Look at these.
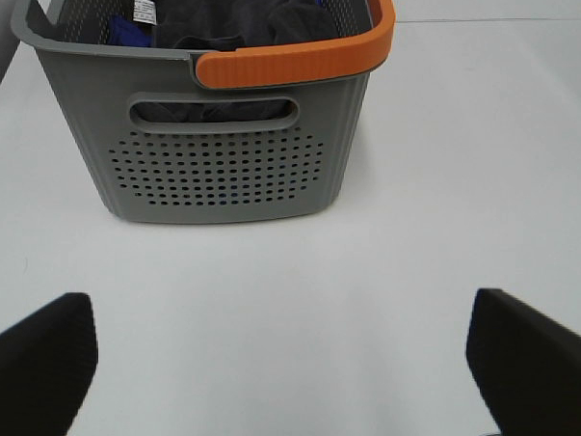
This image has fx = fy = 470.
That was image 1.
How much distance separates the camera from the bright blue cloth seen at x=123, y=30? 52.3 cm
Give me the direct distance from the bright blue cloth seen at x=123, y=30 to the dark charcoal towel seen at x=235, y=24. 13.0 cm
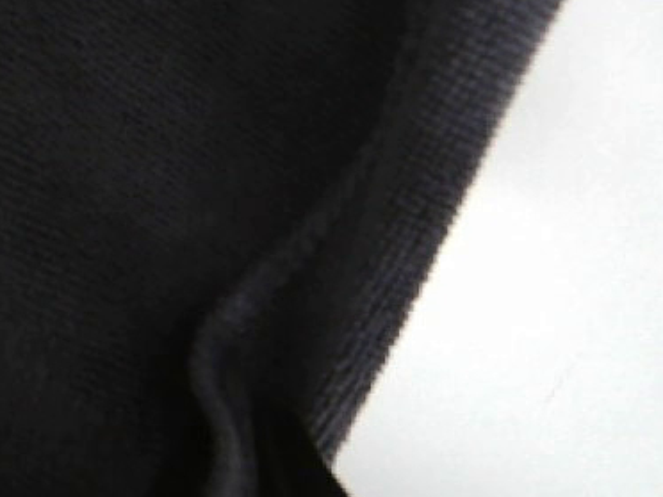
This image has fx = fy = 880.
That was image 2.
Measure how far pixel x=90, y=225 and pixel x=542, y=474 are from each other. 12.6 cm
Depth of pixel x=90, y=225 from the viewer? 12.1 cm
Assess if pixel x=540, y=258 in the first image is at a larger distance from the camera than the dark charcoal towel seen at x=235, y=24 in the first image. no
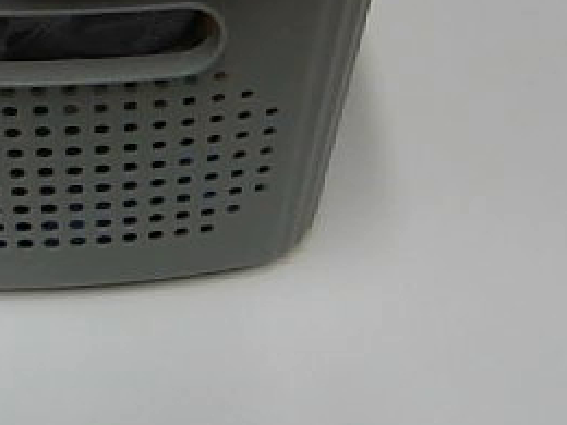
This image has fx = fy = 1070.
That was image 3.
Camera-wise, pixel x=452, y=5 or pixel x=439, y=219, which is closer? pixel x=439, y=219
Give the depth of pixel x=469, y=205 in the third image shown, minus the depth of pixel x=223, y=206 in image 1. 8.0 cm
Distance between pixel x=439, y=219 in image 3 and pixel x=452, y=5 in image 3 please 16.1 cm
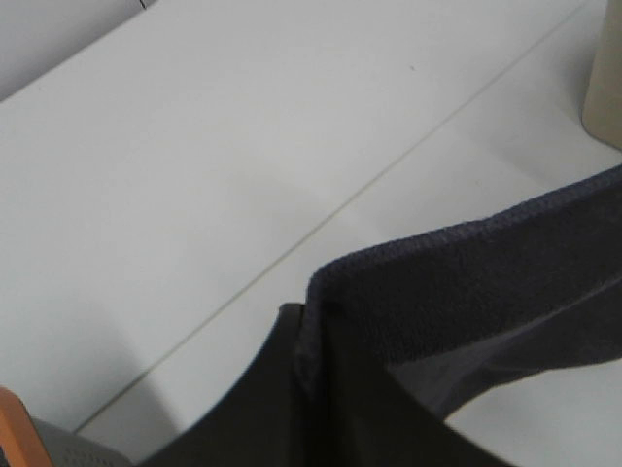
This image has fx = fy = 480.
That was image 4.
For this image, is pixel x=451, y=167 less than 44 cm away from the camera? no
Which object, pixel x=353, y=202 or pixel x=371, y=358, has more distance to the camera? pixel x=353, y=202
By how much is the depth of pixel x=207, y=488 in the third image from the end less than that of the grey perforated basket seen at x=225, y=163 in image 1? 28.2 cm
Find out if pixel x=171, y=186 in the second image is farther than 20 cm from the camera no
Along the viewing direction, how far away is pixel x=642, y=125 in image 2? 17.1 cm
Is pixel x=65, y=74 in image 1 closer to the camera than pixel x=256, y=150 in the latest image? yes
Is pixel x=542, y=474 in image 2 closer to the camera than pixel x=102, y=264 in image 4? yes
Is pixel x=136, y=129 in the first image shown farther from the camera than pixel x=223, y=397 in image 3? no
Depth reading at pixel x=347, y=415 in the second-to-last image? 41.6 cm
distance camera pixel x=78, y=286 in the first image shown 39.9 cm
